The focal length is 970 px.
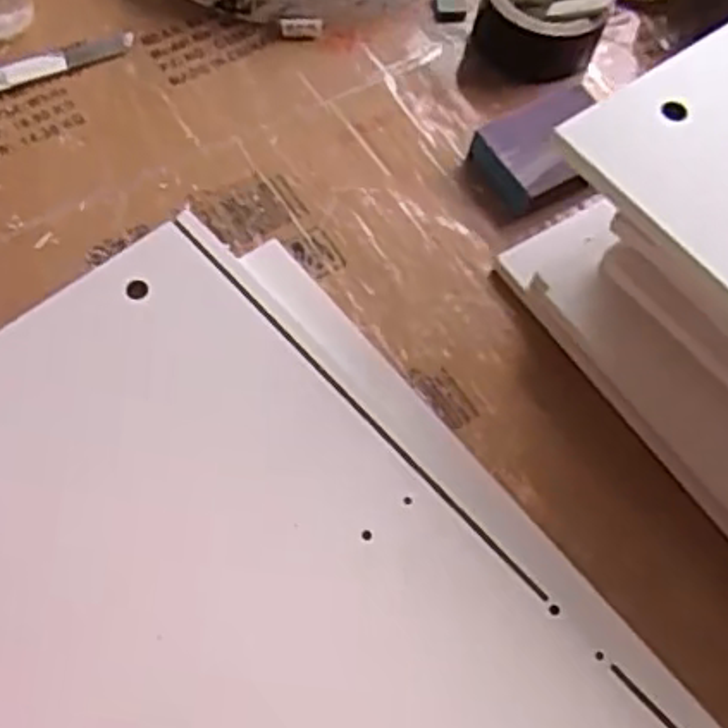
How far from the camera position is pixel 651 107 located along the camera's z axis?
0.55 meters

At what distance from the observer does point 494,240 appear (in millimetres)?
701

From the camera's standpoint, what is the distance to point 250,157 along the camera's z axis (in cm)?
70.6

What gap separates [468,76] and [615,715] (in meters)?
0.49

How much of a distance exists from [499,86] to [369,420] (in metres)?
0.34

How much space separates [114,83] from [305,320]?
0.862 ft

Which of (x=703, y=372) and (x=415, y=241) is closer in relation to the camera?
(x=703, y=372)

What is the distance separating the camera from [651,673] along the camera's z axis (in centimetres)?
53.2

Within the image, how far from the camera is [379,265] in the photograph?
67.8 centimetres

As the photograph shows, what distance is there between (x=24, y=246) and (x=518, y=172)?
341 millimetres

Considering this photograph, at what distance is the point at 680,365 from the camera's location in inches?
23.82

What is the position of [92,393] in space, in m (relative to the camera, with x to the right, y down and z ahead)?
(-0.165, 0.018, 0.580)

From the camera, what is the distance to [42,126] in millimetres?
682

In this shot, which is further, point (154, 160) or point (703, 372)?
point (154, 160)

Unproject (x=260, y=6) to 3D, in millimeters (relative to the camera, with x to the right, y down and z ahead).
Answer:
(-78, -269, 731)

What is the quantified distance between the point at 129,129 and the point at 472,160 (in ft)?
0.82

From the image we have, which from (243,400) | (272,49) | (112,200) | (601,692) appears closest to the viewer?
(601,692)

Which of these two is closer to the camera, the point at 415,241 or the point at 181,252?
the point at 181,252

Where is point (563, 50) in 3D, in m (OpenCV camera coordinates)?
(0.147, -0.233, 0.743)

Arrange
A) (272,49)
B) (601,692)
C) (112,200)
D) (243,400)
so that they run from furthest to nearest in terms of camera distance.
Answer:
(272,49), (112,200), (243,400), (601,692)

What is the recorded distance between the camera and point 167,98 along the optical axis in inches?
28.20

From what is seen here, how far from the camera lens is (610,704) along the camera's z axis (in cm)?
52.1

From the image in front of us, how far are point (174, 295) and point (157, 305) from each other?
1.2cm
